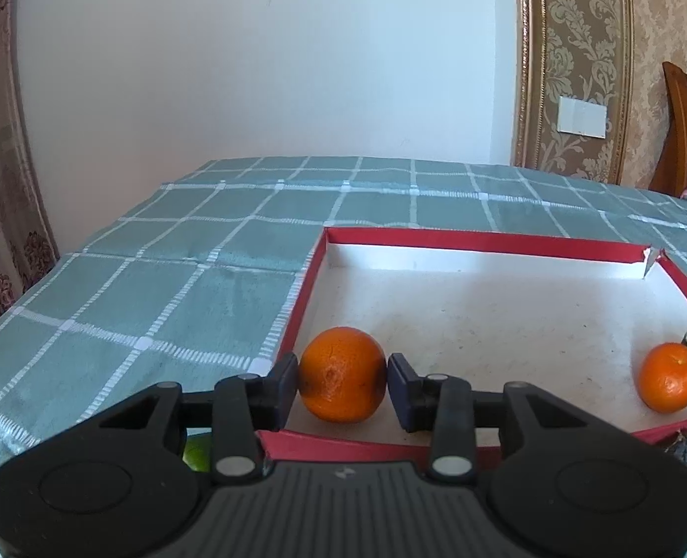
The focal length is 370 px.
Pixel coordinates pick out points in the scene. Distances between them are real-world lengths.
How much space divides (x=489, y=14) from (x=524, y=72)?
180 mm

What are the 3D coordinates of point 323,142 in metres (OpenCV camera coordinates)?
(-0.045, -0.306, 0.791)

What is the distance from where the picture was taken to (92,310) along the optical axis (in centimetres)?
25.7

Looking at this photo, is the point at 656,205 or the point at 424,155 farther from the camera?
the point at 424,155

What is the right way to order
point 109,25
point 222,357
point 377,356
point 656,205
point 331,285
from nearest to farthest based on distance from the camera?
point 377,356
point 222,357
point 331,285
point 656,205
point 109,25

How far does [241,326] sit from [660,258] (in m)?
0.372

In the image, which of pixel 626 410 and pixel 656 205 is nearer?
pixel 626 410

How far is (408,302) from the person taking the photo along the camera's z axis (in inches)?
10.14

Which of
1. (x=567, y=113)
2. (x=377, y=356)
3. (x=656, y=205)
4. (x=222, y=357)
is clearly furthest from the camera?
(x=567, y=113)

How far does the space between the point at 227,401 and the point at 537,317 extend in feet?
0.744

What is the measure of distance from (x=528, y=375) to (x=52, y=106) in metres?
1.056

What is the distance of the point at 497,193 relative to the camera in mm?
464

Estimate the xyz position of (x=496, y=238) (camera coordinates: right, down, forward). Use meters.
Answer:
(0.124, -0.033, 0.280)

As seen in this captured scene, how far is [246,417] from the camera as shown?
81 mm

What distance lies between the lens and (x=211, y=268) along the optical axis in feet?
1.017

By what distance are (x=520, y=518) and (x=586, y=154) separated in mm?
1011

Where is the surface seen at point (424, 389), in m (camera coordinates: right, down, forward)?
(0.024, 0.033, 0.105)

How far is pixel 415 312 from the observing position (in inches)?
9.79

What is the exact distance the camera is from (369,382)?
5.50 inches

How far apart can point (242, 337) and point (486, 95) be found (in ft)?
2.692

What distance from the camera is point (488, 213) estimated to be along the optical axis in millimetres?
407

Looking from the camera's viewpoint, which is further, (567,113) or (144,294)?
(567,113)

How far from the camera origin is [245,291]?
280mm
